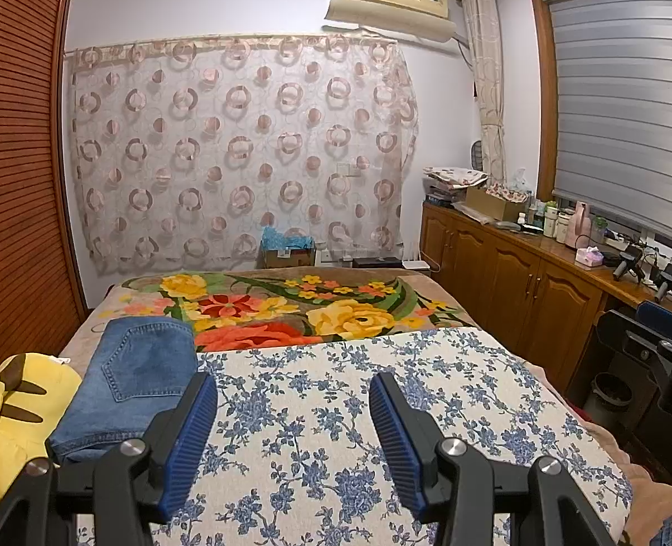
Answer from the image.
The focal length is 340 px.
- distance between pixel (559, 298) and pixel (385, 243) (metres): 1.29
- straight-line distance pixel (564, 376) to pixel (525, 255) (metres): 0.60
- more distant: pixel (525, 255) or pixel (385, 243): pixel (385, 243)
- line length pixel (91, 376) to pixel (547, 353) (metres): 1.67
